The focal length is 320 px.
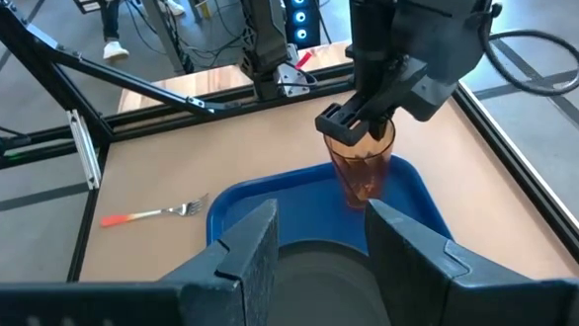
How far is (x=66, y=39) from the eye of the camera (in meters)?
2.927

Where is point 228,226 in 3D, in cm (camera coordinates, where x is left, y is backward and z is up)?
(10.5, -56.4, -11.1)

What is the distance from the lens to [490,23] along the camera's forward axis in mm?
263

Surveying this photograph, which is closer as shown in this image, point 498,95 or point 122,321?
point 122,321

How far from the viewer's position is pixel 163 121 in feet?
2.462

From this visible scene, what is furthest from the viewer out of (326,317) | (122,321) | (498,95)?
(498,95)

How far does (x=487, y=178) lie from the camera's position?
0.550 m

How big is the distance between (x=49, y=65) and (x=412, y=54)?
0.599 meters

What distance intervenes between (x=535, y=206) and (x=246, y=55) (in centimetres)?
55.9

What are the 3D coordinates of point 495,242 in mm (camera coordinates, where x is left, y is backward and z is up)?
(-313, -477, -121)

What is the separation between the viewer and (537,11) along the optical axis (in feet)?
8.320

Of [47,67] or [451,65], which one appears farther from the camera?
[47,67]

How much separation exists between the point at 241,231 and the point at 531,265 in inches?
20.94

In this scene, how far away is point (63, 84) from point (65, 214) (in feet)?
0.817

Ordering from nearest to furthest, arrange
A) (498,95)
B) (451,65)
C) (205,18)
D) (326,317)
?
(451,65) → (326,317) → (498,95) → (205,18)

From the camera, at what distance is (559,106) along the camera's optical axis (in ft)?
6.127

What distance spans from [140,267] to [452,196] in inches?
21.06

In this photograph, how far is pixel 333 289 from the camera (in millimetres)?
450

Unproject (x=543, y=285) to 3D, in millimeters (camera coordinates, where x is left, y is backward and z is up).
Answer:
(-33, -41, -16)

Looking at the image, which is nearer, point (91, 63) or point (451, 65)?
point (451, 65)

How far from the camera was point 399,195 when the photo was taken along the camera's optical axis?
545 millimetres

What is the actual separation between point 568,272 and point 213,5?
3.018m

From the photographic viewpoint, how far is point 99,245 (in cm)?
57.4
